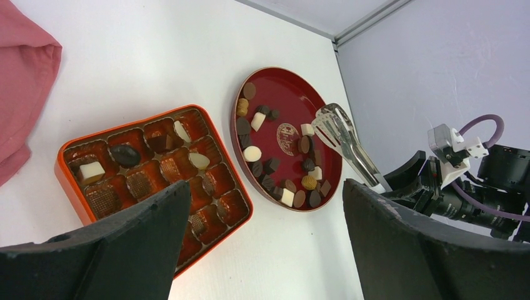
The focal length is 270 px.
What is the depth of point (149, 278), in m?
0.096
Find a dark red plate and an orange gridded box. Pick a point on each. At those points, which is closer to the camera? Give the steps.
Dark red plate: pixel (284, 92), depth ≈ 59.6 cm
Orange gridded box: pixel (221, 204), depth ≈ 38.6 cm
Comparison: 38.6 < 59.6
Closer to the camera: orange gridded box
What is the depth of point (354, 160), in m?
0.403
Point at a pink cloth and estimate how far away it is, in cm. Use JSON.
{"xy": [30, 49], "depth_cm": 28.8}
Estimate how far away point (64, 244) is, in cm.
6.5
